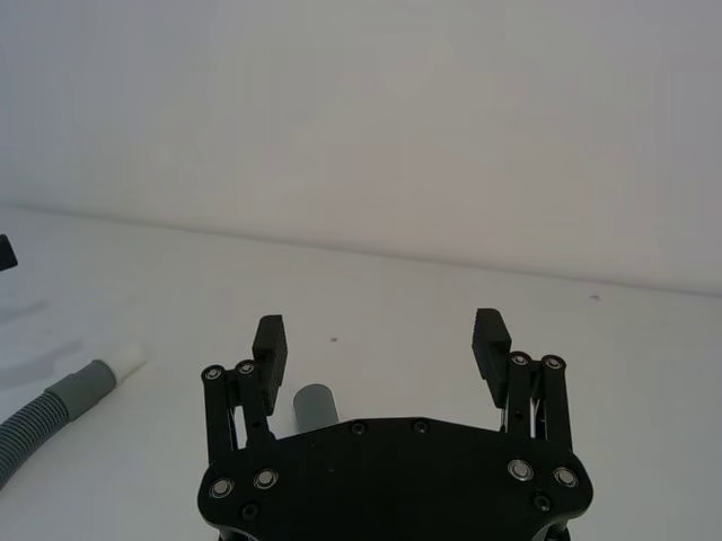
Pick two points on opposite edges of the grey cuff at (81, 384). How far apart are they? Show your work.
Actual size ≈ 2.7 cm
Opposite edges: (73, 373), (95, 404)
Size in the image = √((95 − 73)² + (404 − 373)²) = 38 px
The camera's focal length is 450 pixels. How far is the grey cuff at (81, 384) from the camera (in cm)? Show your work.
Depth = focal length × actual size / size in the image = 450 × 2.7 / 38 = 32.0 cm
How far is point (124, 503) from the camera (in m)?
0.233
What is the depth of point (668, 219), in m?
0.384
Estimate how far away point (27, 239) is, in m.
0.512
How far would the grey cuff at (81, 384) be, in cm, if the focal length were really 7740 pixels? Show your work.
Depth = focal length × actual size / size in the image = 7740 × 2.7 / 38 = 549.9 cm
